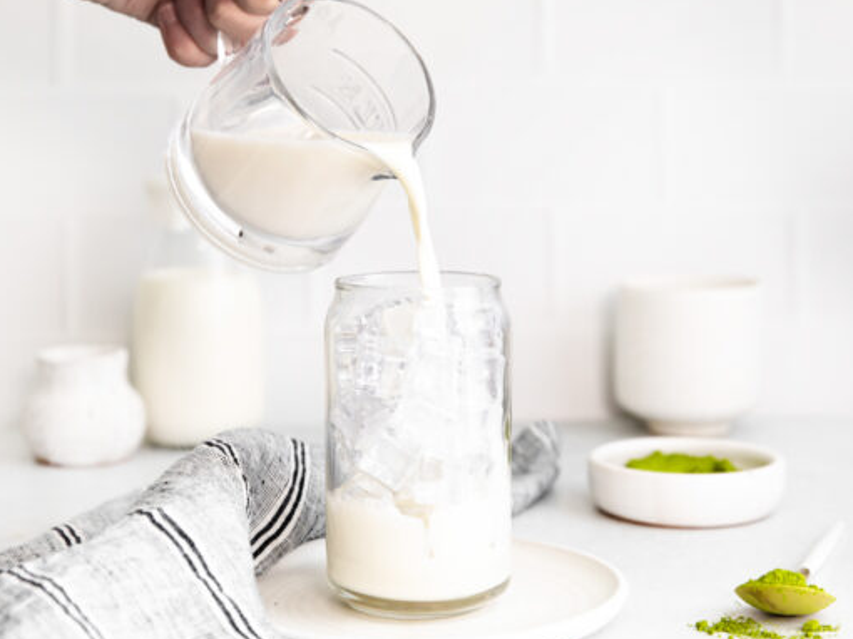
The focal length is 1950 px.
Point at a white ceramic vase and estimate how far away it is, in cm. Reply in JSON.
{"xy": [82, 407], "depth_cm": 109.1}
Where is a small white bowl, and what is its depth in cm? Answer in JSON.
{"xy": [686, 487], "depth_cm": 92.3}
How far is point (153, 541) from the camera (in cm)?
72.1
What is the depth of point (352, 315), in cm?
77.0
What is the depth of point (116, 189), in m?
1.208
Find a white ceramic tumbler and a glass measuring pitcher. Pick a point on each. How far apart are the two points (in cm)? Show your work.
White ceramic tumbler: pixel (688, 352), depth ~ 113.0 cm
Glass measuring pitcher: pixel (298, 132), depth ~ 78.2 cm
Offset across the image ~ 22.4 cm
Depth offset = 113.0 - 78.2 = 34.8 cm
Straight-line distance = sqrt(offset across the image**2 + depth offset**2) = sqrt(22.4**2 + 34.8**2) = 41.4 cm
